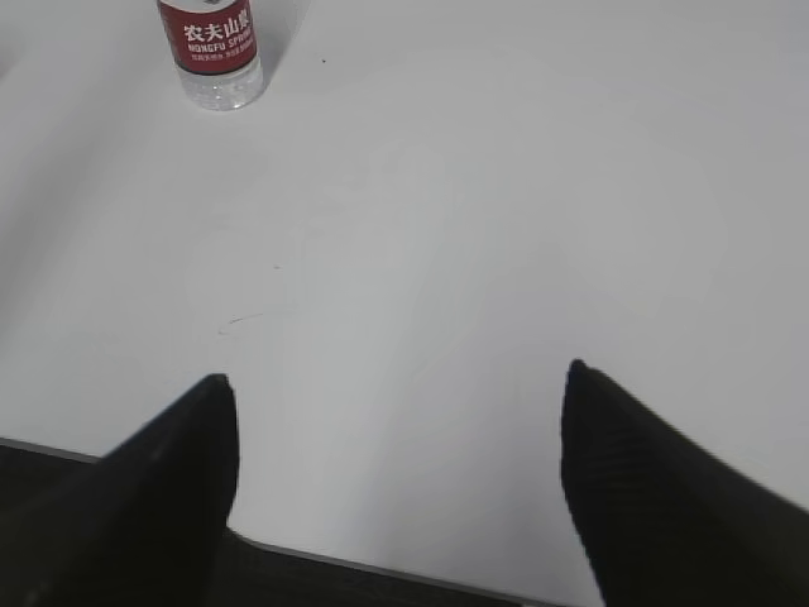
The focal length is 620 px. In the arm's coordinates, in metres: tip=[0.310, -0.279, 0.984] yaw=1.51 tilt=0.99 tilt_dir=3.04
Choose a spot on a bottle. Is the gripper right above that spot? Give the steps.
Bottle: at (215, 49)
Where the gripper would land: (372, 569)
Gap right in the image: about -0.118 m
Gap up in the image: about 0.345 m
Image right, in the arm's axes = (cos(yaw), sin(yaw)) = (cos(1.51), sin(1.51)) = (0.061, 0.998)
Image up, in the arm's axes = (-sin(yaw), cos(yaw)) = (-0.998, 0.061)
Move = gap right * image right + gap up * image up = -0.118 * (0.061, 0.998) + 0.345 * (-0.998, 0.061) = (-0.352, -0.097) m
New position = tip + move = (0.310, -0.279) + (-0.352, -0.097) = (-0.042, -0.376) m
Length of the move = sqrt((-0.352)^2 + (-0.097)^2) = 0.365 m
Lined up (within 0.02 m)? 0.365 >= 0.02, so no
